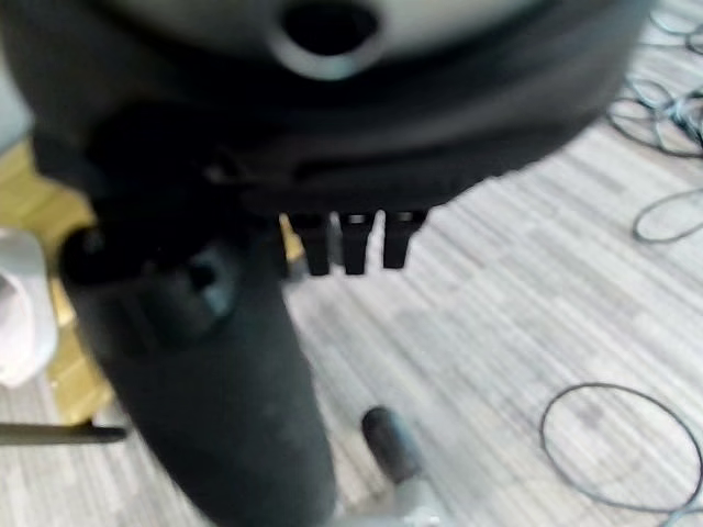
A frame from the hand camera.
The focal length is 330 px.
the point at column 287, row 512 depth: 9.1 centimeters
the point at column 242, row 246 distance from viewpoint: 6.4 centimeters
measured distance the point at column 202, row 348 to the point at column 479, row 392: 54.0 centimeters
